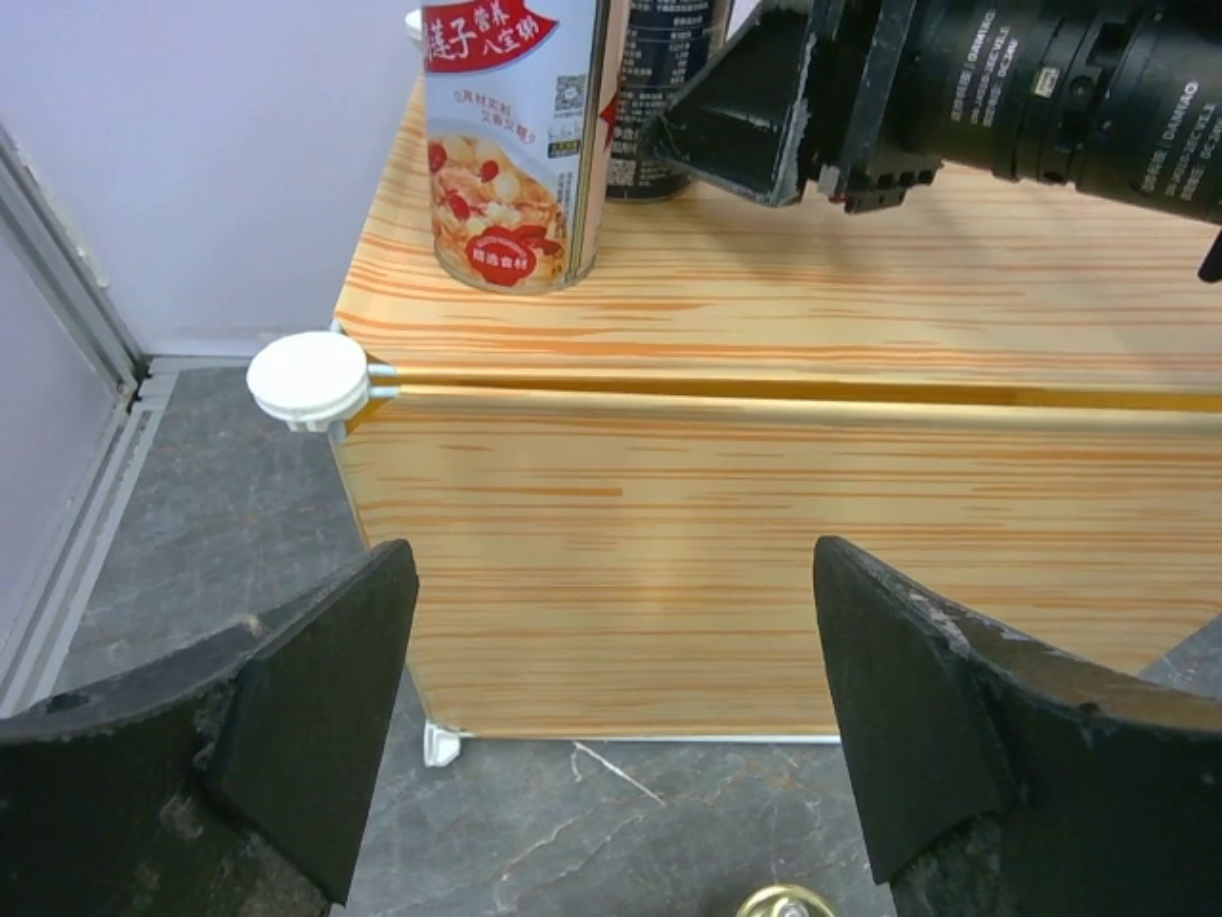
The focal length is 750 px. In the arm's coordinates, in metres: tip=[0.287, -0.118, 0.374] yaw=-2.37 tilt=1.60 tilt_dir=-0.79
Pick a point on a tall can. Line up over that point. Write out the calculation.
Tall can: at (520, 71)
Where the gripper would land: (585, 912)
Error right in the image ≈ -0.030 m
Error up in the image ≈ 0.147 m
Image right, in the arm's axes = (cos(yaw), sin(yaw)) = (cos(-2.37), sin(-2.37)) = (-0.717, -0.697)
Image up, in the arm's axes = (-sin(yaw), cos(yaw)) = (0.697, -0.717)
Move = error right × image right + error up × image up = -0.030 × (-0.717, -0.697) + 0.147 × (0.697, -0.717) = (0.124, -0.084) m
Target = tip + move = (0.287, -0.118) + (0.124, -0.084) = (0.411, -0.202) m
Distance to move = √(0.124² + (-0.084)²) = 0.150 m
Lined up already (within 0.02 m)? 0.150 ≥ 0.02, so no
